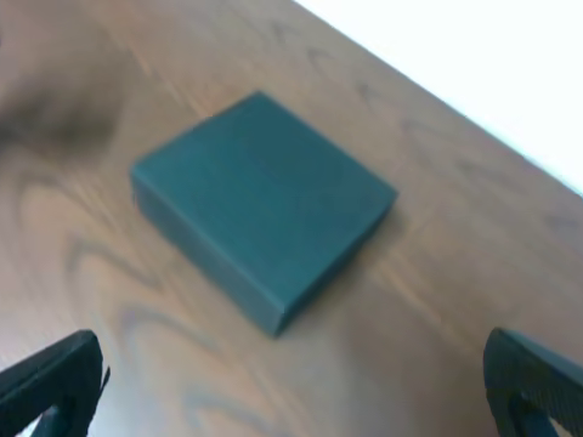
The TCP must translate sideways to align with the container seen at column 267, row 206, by 0.019 metres left.
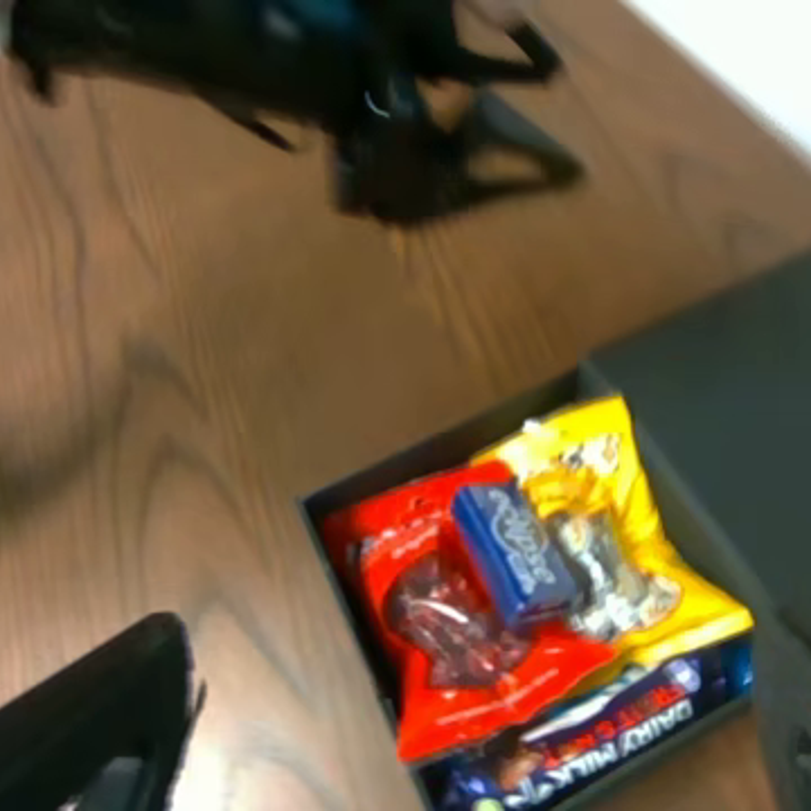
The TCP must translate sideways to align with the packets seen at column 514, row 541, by 0.025 metres right.
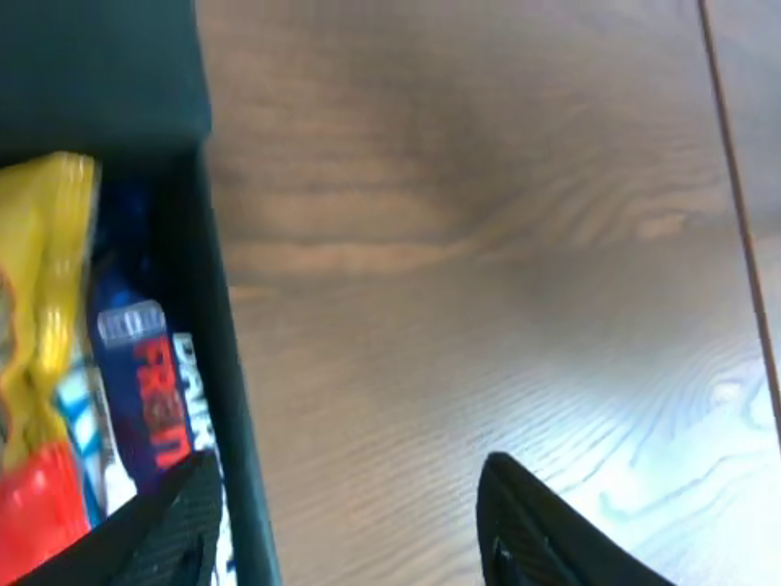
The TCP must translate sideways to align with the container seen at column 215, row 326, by 0.036 metres left.
